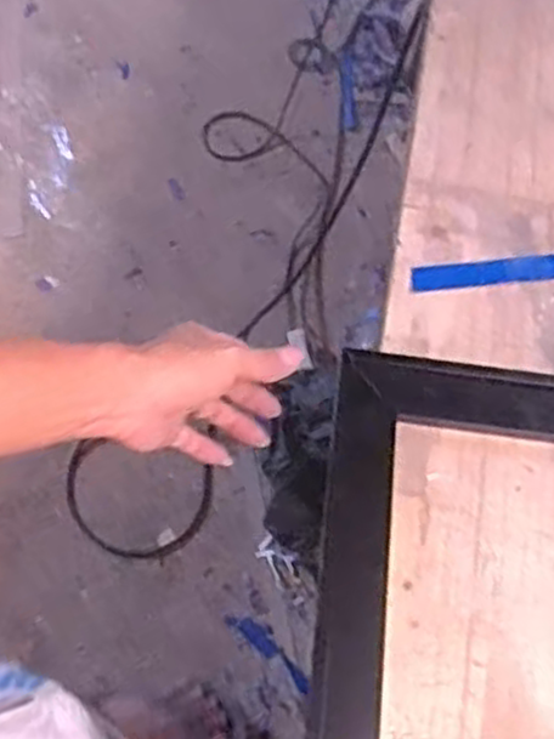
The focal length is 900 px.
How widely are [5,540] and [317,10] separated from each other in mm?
1166

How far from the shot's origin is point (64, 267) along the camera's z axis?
61.91 inches

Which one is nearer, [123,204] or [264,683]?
[264,683]

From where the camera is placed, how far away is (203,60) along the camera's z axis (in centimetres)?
173.3

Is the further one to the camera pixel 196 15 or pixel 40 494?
pixel 196 15

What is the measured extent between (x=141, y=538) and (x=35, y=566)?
0.541ft

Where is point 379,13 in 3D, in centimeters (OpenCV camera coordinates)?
(20.4, -71.3, 178.0)

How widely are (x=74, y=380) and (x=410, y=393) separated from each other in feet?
0.874

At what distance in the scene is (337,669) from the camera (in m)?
1.297

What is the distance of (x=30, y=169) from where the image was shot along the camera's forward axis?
1638mm

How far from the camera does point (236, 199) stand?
5.307 feet

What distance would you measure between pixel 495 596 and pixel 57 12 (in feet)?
5.068

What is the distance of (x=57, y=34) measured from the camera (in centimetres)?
174.2

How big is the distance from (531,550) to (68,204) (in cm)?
121.0

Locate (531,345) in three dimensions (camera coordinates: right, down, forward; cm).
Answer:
(19.1, -1.9, 69.0)

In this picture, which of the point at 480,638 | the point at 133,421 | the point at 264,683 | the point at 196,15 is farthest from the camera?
the point at 196,15

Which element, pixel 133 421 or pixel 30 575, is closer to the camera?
pixel 133 421

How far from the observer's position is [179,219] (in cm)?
160.2

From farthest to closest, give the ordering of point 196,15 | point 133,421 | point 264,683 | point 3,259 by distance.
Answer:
point 196,15 → point 3,259 → point 264,683 → point 133,421

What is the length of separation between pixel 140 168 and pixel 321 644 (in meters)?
0.890

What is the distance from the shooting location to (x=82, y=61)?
171.9cm

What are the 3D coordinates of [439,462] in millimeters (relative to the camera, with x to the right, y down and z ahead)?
(114, 65, 645)

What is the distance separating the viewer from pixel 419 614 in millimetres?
605
